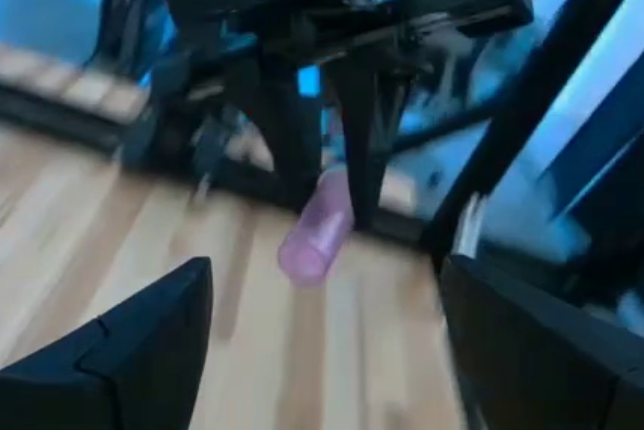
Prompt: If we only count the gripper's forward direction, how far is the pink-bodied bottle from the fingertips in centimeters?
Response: 8.1 centimetres

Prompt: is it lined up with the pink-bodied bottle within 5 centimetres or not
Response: yep

